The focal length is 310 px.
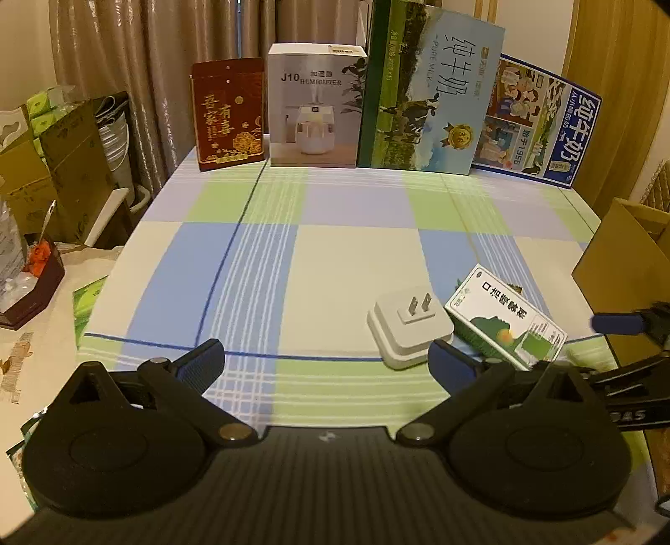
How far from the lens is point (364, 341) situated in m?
0.257

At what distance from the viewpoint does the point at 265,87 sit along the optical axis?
1.254 ft

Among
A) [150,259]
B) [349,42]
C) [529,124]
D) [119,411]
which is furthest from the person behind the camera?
[349,42]

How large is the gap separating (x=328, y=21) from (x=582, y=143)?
1024 millimetres

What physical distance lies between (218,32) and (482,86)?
43.59 inches

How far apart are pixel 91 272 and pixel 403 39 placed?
2.700ft

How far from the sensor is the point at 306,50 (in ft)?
1.124

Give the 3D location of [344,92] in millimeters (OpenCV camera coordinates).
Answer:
(24, -236, 378)

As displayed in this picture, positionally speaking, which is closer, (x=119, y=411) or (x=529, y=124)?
(x=119, y=411)

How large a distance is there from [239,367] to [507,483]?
0.222 m

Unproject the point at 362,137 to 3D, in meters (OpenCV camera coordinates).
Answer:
(0.052, -0.189, 0.431)

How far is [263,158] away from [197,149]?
10.5 cm

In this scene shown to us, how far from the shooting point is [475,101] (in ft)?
1.269

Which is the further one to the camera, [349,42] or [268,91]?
[349,42]

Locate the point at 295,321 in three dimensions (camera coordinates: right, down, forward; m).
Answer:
(-0.027, 0.048, 0.267)

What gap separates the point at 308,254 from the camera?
12.87 inches

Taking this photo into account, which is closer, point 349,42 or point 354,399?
point 354,399

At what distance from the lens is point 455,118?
40.9 centimetres

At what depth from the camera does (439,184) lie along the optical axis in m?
0.452

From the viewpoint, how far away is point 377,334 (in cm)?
25.1

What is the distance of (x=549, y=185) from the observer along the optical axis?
19.94 inches

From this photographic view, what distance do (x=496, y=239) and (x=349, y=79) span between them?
0.287 m

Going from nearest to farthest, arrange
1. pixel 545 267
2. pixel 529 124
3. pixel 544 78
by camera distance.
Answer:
pixel 545 267, pixel 544 78, pixel 529 124
